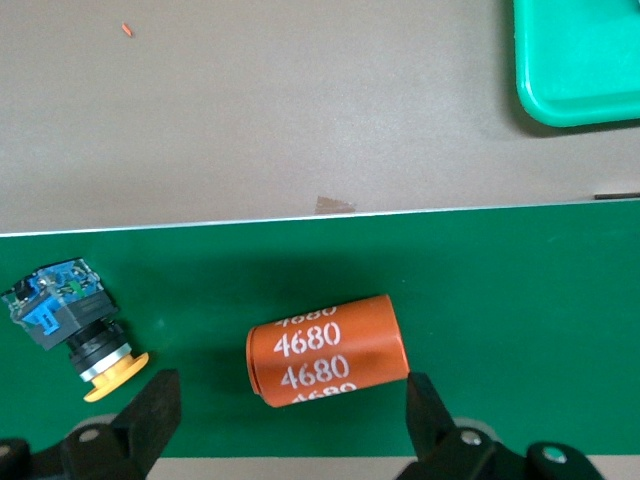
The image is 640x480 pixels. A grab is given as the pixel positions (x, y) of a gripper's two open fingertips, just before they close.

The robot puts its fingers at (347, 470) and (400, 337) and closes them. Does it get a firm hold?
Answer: No

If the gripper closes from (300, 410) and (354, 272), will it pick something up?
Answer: Yes

